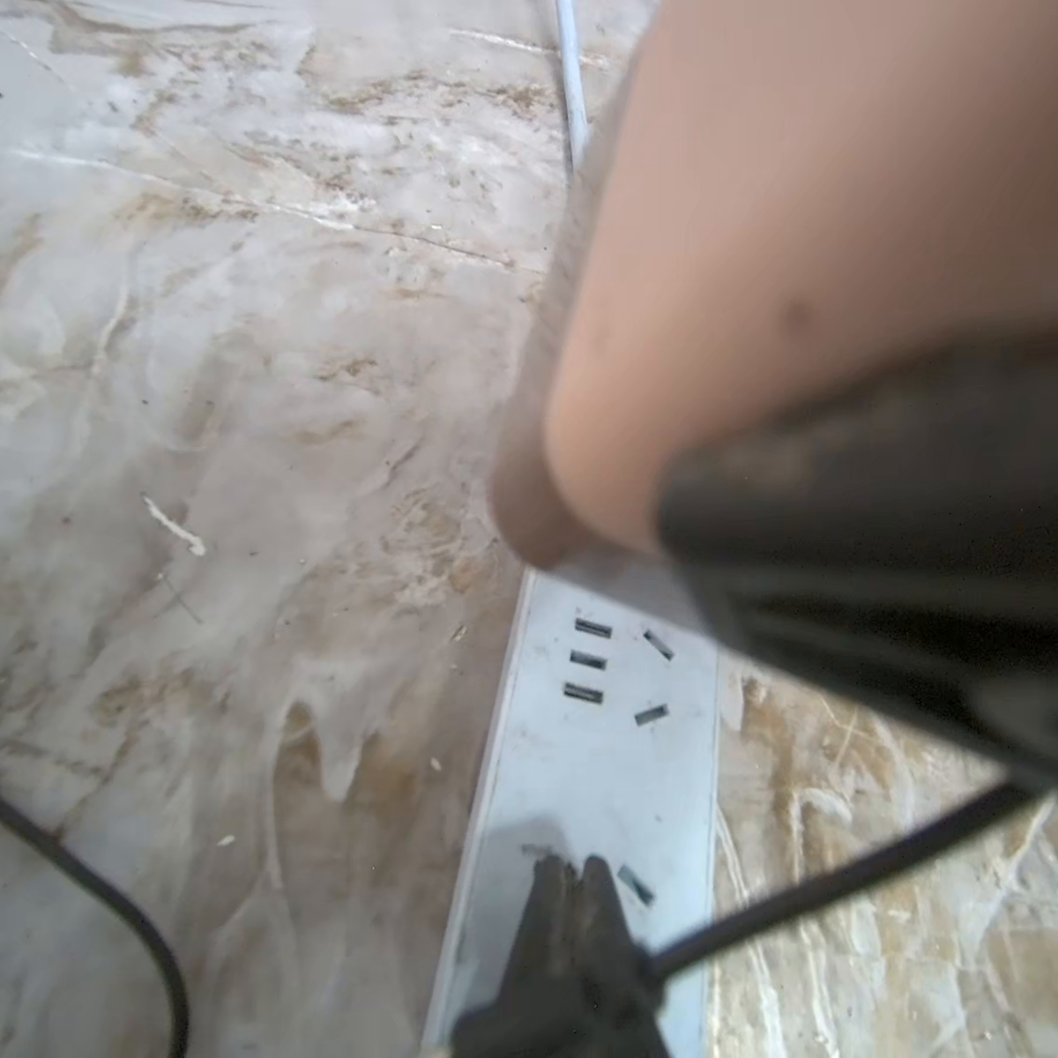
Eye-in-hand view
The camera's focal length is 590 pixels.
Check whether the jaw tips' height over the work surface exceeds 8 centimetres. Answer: nope
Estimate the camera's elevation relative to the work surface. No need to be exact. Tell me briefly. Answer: The camera is 13 centimetres above the work surface.
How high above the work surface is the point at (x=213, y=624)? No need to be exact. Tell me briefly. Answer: The point at (x=213, y=624) is 0 centimetres above the work surface.
